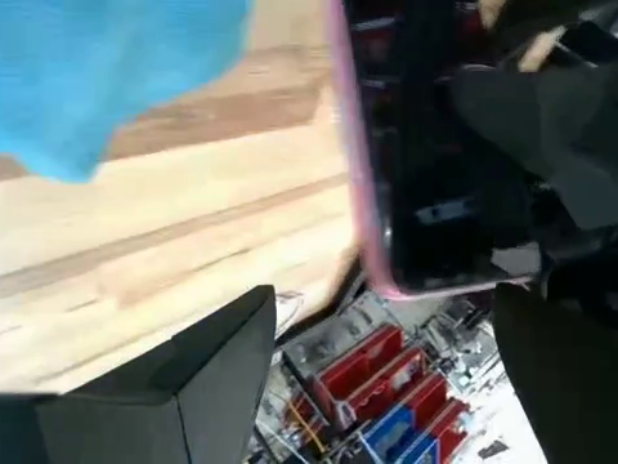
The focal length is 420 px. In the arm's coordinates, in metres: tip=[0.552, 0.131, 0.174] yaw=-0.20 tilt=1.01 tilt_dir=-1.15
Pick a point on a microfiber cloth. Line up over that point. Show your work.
Microfiber cloth: at (58, 66)
Where the gripper would land: (103, 10)
Gap right in the image ≈ -0.026 m
Gap up in the image ≈ -0.011 m
Image right, in the arm's axes = (cos(yaw), sin(yaw)) = (cos(-0.20), sin(-0.20)) = (0.980, -0.199)
Image up, in the arm's axes = (-sin(yaw), cos(yaw)) = (0.199, 0.980)
Move = gap right × image right + gap up × image up = -0.026 × (0.980, -0.199) + (-0.011) × (0.199, 0.980) = (-0.028, -0.006) m
New position = tip + move = (0.552, 0.131) + (-0.028, -0.006) = (0.524, 0.125) m
Distance to move = √((-0.028)² + (-0.006)²) = 0.029 m
Already lined up (within 0.02 m)? 0.029 ≥ 0.02, so no
